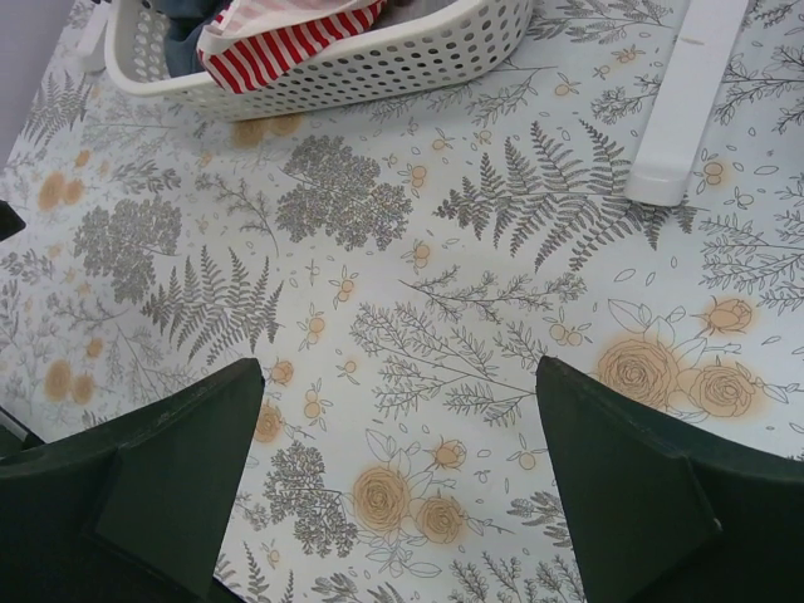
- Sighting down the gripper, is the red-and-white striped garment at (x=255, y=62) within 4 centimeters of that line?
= no
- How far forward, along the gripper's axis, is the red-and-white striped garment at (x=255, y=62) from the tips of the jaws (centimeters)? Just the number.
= 21.2
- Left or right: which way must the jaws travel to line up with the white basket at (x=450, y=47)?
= right
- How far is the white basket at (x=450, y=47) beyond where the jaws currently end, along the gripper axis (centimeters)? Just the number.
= 23.1
